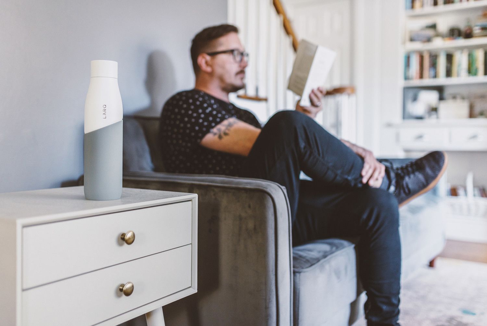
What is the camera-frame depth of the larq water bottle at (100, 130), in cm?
73.7
